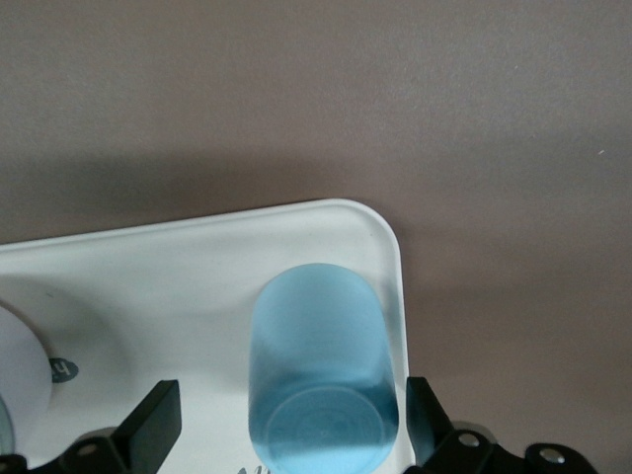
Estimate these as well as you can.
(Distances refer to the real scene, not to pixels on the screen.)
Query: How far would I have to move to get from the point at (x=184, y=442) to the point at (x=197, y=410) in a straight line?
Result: 2.6 centimeters
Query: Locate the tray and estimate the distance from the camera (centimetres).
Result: (x=148, y=286), 20.7 centimeters
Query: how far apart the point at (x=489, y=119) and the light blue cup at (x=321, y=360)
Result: 14.8 centimeters
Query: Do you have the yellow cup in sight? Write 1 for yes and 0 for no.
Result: 0
